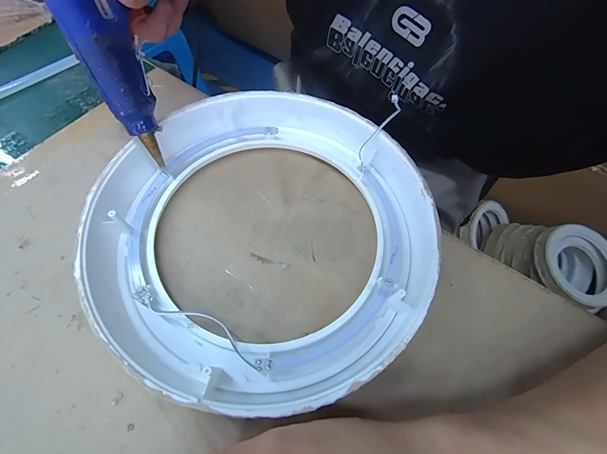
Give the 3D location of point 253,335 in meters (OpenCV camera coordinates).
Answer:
(-0.030, 0.067, 0.179)

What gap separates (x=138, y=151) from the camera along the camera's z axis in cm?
20.6

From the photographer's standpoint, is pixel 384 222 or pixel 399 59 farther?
pixel 399 59

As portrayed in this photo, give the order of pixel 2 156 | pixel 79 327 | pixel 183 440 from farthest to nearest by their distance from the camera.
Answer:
1. pixel 2 156
2. pixel 79 327
3. pixel 183 440

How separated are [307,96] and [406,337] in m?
0.188

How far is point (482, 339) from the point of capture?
0.186 meters

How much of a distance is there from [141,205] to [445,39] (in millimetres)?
284

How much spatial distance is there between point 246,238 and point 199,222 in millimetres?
37

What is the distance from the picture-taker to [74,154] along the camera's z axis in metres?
0.236

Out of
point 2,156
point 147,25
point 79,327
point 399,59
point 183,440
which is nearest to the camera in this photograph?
point 183,440

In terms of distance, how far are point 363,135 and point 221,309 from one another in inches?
6.71

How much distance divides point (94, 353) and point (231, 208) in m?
0.121

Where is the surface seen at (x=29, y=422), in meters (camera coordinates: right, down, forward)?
(-0.145, 0.104, 0.154)

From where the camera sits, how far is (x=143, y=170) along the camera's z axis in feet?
0.709

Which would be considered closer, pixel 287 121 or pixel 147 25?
pixel 147 25

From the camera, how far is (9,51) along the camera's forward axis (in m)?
0.285

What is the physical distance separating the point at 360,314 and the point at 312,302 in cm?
3.2

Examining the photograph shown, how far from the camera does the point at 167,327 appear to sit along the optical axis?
175 mm

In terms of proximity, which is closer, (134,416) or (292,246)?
(134,416)

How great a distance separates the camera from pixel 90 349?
0.560ft

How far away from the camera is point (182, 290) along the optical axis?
0.189 metres

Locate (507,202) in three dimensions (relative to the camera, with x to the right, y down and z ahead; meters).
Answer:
(0.680, -0.082, 0.972)

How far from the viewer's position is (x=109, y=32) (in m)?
0.164
